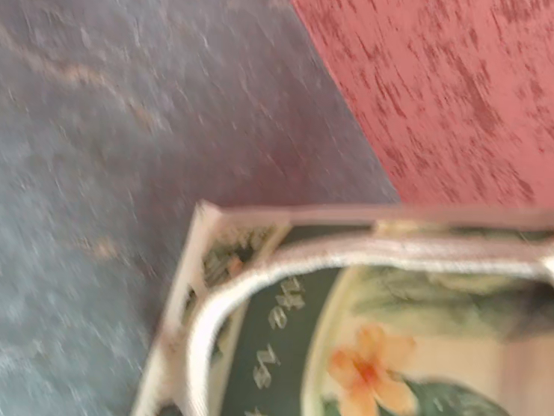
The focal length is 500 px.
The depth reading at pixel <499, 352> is twenty-two centimetres.
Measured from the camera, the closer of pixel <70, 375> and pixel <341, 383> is pixel <341, 383>.
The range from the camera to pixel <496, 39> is fifty-five centimetres.
